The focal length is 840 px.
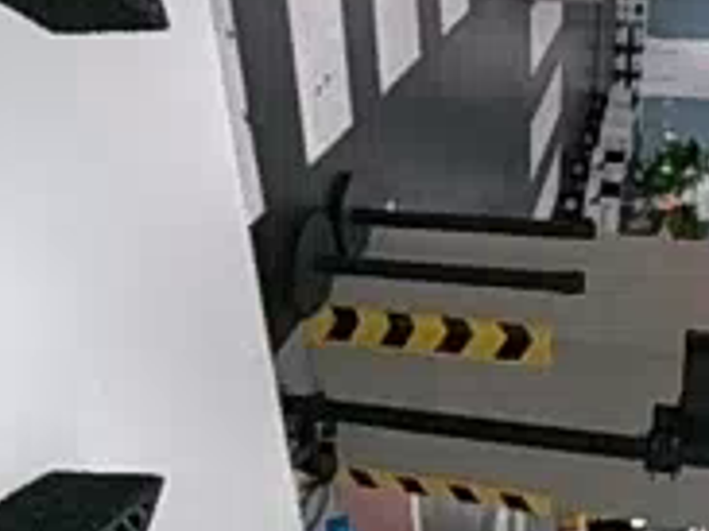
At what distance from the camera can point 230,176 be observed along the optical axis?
0.690 m

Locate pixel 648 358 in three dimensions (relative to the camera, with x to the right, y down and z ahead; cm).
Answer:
(90.4, 28.6, 248.7)

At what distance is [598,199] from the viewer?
9.577 metres

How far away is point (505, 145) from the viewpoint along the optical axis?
5.920 meters

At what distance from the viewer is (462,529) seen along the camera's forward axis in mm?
5605

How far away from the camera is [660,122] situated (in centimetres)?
1474.1

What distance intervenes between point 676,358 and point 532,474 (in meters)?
0.663

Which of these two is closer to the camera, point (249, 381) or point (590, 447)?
point (249, 381)

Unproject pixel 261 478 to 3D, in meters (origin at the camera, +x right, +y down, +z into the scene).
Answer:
(-0.082, 0.195, 0.791)

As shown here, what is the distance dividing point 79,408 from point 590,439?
4.569 feet

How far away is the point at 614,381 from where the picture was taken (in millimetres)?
2560

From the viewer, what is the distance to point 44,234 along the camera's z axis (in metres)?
0.499

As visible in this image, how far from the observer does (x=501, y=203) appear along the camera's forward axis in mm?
6029

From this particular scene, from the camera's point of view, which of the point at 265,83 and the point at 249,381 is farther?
the point at 265,83

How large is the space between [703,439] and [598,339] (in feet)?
2.844

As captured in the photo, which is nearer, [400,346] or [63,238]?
[63,238]

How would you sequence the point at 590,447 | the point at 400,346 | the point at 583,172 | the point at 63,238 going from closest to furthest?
the point at 63,238, the point at 590,447, the point at 400,346, the point at 583,172

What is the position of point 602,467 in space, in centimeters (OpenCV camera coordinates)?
(82.1, 66.7, 270.1)

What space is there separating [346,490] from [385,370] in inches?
27.34

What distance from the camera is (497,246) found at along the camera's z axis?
3.258 m

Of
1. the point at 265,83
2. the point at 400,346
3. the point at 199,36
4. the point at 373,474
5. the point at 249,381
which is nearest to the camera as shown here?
the point at 199,36

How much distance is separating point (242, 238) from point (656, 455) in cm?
125.4

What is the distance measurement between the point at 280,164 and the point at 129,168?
1.979 m
